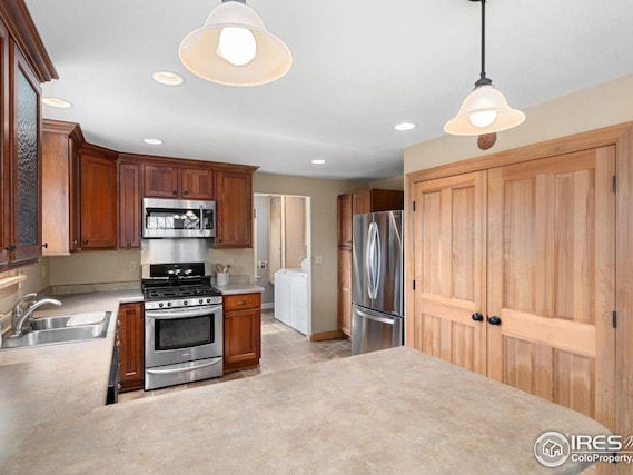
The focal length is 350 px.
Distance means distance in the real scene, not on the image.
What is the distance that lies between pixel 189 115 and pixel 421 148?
202cm

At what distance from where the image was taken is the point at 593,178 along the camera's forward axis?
6.55ft

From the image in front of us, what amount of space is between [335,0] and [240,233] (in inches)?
123

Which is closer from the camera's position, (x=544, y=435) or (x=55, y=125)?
(x=544, y=435)

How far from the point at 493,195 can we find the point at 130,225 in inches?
134

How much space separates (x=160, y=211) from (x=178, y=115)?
160 centimetres

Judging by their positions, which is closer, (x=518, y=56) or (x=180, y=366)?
(x=518, y=56)

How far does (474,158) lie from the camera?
269cm

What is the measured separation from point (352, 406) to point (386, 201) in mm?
3666

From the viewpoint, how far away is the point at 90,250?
331 cm

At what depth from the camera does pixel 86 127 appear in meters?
2.69

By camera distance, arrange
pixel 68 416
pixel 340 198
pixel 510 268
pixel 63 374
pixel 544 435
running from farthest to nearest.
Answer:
1. pixel 340 198
2. pixel 510 268
3. pixel 63 374
4. pixel 68 416
5. pixel 544 435

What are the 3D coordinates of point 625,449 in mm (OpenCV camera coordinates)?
(1636, 1124, 1839)

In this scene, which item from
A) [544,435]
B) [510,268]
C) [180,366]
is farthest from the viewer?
[180,366]

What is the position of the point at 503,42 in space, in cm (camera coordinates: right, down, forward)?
(83, -86, 153)

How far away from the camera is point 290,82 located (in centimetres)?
194

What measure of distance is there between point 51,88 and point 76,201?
1.28 meters

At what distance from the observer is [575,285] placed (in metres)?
2.08

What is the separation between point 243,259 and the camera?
4.46 meters

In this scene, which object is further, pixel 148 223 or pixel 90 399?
pixel 148 223

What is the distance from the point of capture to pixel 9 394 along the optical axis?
1.33 m

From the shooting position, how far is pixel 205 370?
3520mm

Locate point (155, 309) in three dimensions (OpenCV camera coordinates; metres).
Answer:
(-1.54, 0.69, 3.29)
